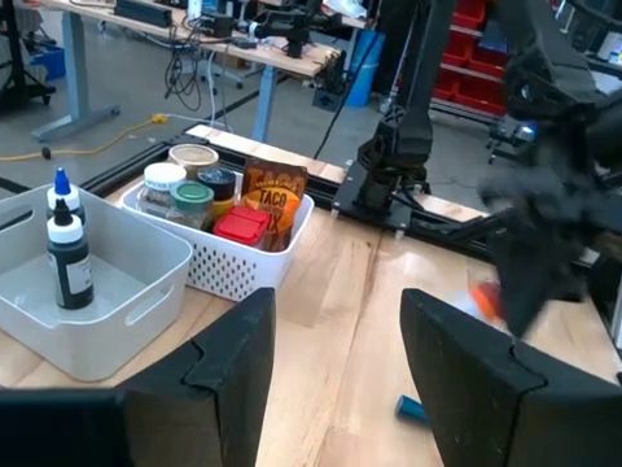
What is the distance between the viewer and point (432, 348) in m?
0.086

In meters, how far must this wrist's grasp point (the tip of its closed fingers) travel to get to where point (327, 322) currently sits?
0.378

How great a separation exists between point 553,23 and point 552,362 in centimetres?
47.5

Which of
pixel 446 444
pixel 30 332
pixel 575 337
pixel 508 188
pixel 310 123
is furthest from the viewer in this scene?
pixel 310 123

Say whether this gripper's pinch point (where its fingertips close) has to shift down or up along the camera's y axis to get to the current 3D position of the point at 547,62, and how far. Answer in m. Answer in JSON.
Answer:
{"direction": "up", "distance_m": 0.177}

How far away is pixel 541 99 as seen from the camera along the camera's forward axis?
1.271 feet

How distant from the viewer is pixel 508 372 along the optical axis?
6.3 centimetres

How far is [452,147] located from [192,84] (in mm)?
2327

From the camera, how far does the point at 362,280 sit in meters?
0.559

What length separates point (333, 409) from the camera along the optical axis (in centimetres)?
38.7

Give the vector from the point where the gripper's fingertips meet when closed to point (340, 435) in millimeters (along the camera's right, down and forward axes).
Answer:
(18, 157, 257)

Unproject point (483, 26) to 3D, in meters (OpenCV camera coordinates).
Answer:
(1.628, -1.945, 3.969)

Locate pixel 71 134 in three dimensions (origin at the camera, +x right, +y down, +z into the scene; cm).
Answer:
(-147.4, -61.1, 254.5)

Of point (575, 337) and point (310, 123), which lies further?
point (310, 123)

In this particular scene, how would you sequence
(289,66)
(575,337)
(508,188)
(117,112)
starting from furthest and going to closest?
(117,112)
(289,66)
(575,337)
(508,188)

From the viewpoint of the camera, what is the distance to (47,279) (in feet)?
1.431

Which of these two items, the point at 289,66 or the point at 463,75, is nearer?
the point at 289,66

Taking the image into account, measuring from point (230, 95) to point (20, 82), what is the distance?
5.028 feet

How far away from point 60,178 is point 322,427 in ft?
1.108

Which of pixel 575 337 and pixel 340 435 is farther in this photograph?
pixel 575 337

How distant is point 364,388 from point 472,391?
1.204 feet

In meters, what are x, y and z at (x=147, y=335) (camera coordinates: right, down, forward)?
(-0.156, 0.097, 0.393)

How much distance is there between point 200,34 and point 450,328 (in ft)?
7.051

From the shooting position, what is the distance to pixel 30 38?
271.4 centimetres

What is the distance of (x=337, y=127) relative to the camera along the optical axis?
3.523 m

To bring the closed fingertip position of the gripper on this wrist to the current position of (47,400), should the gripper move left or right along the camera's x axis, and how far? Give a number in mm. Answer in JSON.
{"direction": "left", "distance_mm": 30}

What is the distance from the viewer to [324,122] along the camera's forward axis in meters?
3.574
